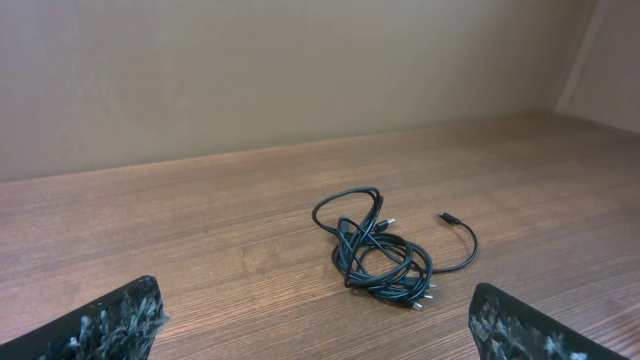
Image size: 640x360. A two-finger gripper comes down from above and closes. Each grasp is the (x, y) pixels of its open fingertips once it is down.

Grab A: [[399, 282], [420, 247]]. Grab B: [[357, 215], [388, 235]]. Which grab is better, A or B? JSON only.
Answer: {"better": "B", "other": "finger_hits_object"}

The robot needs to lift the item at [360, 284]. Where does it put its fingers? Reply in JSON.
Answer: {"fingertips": [[381, 261], [437, 254]]}

